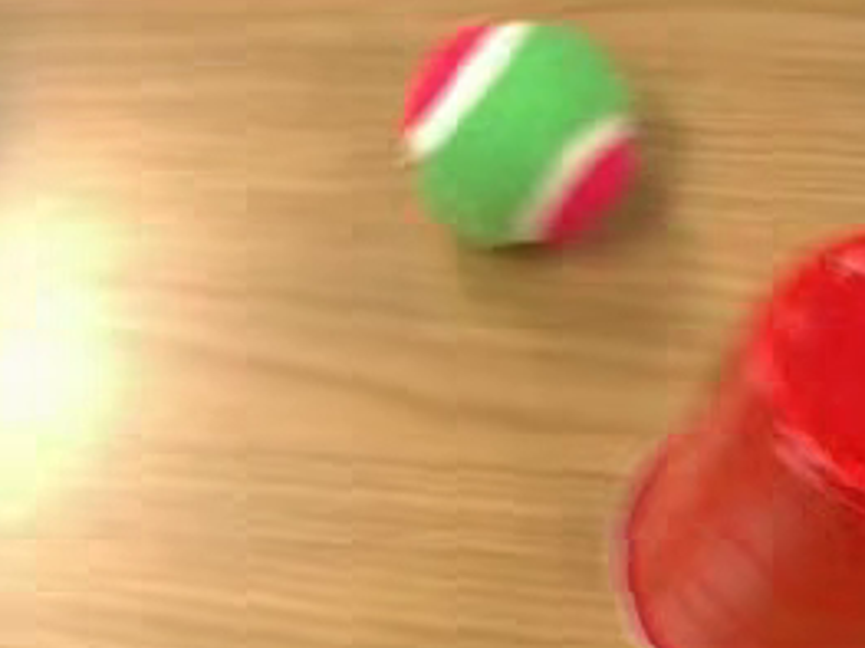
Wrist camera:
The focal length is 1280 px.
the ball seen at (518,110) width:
6.5 centimeters
